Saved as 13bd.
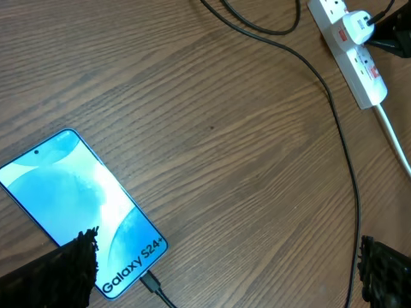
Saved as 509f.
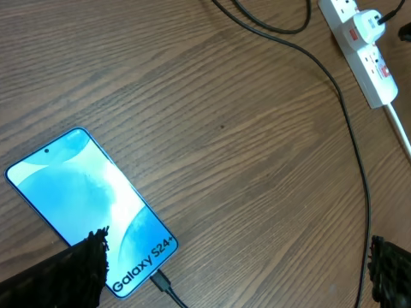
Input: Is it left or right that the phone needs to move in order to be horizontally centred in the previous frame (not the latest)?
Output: Right
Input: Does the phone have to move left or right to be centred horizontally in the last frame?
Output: Right
